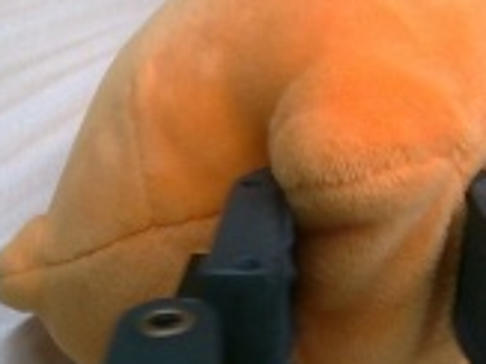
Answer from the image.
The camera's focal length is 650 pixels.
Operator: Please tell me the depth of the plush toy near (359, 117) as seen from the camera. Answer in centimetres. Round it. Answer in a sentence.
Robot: Relative to the camera, the plush toy near (359, 117) sits at a depth of 9 centimeters.
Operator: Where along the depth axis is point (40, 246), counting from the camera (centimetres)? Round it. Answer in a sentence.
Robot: Relative to the camera, point (40, 246) sits at a depth of 13 centimeters.
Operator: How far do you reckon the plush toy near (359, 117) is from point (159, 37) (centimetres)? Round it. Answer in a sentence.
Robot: The estimated distance from point (159, 37) to the plush toy near (359, 117) is 4 centimeters.
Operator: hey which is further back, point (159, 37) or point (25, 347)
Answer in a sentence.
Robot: Seen from the camera, of point (159, 37) and point (25, 347) the further one is point (25, 347).
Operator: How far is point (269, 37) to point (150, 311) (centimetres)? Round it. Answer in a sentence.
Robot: The vector from point (269, 37) to point (150, 311) has a length of 5 centimeters.
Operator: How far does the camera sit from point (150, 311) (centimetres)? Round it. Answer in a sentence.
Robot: The distance between the lens and point (150, 311) is 7 centimeters.
